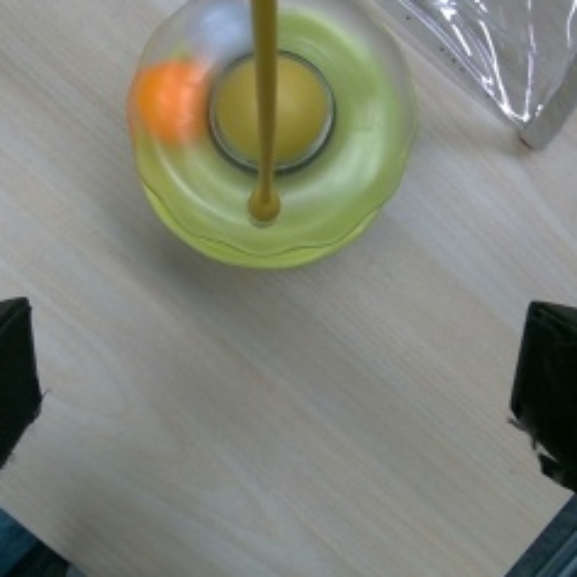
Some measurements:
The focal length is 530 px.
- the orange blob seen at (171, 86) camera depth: 0.152 meters
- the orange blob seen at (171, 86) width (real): 0.021 meters
